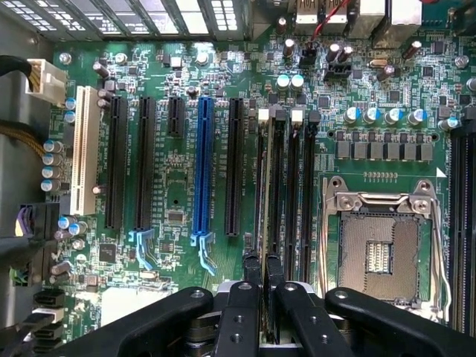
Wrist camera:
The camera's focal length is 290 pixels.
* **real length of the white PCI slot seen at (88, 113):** 8.4 centimeters
